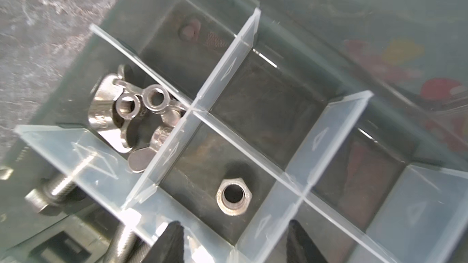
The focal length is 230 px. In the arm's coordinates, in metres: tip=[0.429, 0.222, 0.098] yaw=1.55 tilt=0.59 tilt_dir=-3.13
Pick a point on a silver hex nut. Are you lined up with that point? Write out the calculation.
Silver hex nut: at (232, 195)
Spot straight below the gripper: (234, 193)
Offset right in the picture: about -0.002 m
Offset up in the picture: about -0.002 m
Picture right, in the arm's axes = (cos(yaw), sin(yaw)) = (cos(1.55), sin(1.55)) = (0.021, 1.000)
Picture up, in the arm's axes = (-sin(yaw), cos(yaw)) = (-1.000, 0.021)
Move = offset right * picture right + offset up * picture up = -0.002 * (0.021, 1.000) + (-0.002) * (-1.000, 0.021) = (0.002, -0.002) m
New position = tip + move = (0.429, 0.222) + (0.002, -0.002) = (0.431, 0.220) m
Length of the move = sqrt(0.002^2 + (-0.002)^2) = 0.003 m
Lined up (within 0.02 m)? 0.003 < 0.02, so yes
